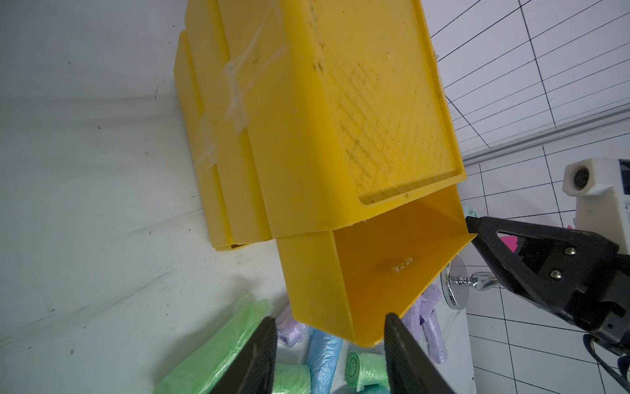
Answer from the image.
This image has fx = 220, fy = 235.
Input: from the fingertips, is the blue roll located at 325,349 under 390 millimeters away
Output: Yep
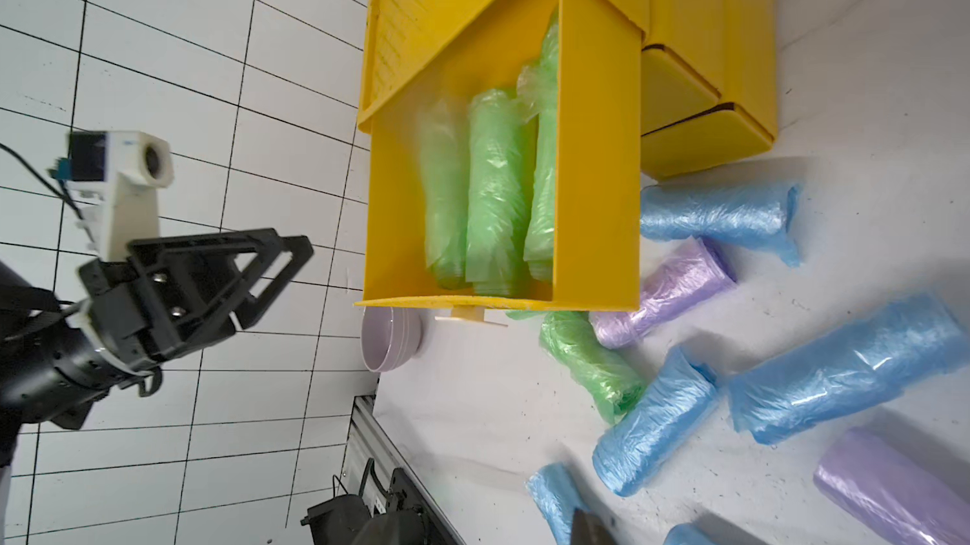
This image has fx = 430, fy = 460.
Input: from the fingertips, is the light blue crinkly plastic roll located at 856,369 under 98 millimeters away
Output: Nope
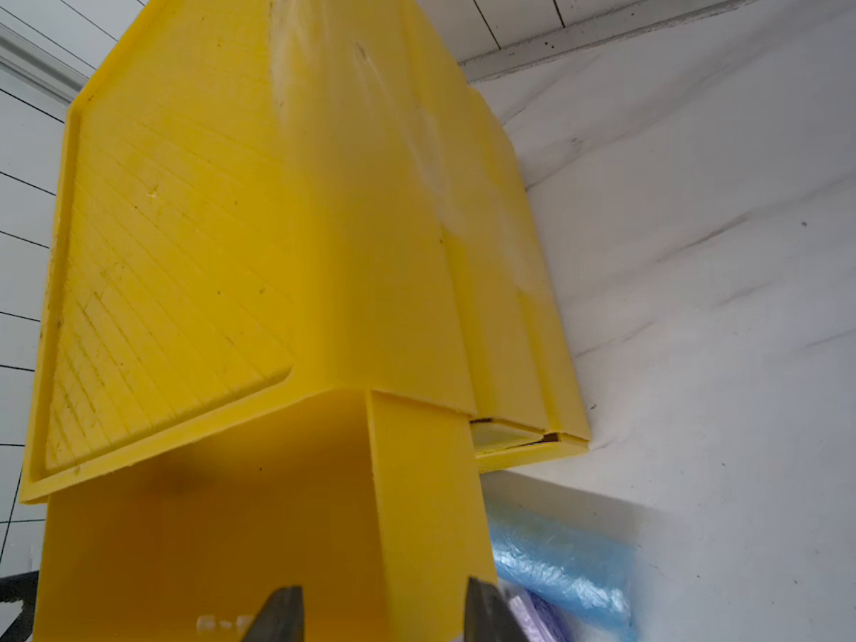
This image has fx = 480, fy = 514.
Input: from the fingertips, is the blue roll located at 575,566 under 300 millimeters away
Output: Yep
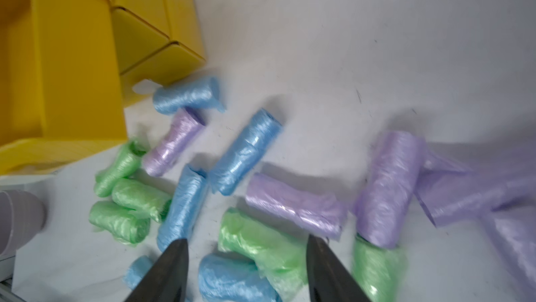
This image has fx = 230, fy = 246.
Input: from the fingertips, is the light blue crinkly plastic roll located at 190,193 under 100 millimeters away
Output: Nope
